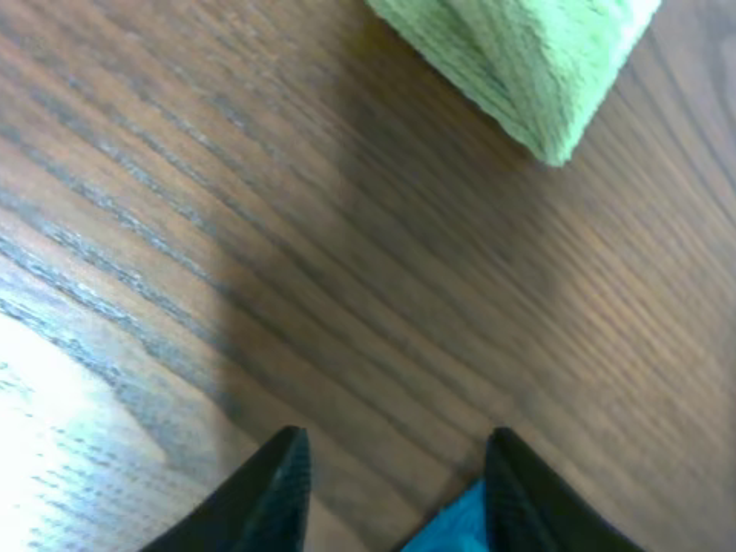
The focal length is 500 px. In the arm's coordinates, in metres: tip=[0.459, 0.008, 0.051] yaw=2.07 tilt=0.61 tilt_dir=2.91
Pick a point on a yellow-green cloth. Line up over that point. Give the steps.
Yellow-green cloth: at (532, 54)
Going straight down, the gripper lands at: (308, 387)
Offset right in the image: about 0.054 m
Offset up in the image: about 0.096 m
Image right, in the arm's axes = (cos(yaw), sin(yaw)) = (cos(2.07), sin(2.07)) = (-0.479, 0.878)
Image up, in the arm's axes = (-sin(yaw), cos(yaw)) = (-0.878, -0.479)
Move = offset right * image right + offset up * image up = 0.054 * (-0.479, 0.878) + 0.096 * (-0.878, -0.479) = (-0.110, 0.001) m
Goal = tip + move = (0.459, 0.008) + (-0.110, 0.001) = (0.349, 0.009) m
Length of the move = sqrt((-0.110)^2 + 0.001^2) = 0.110 m
Lined up before moving (within 0.02 m)? 0.110 >= 0.02, so no
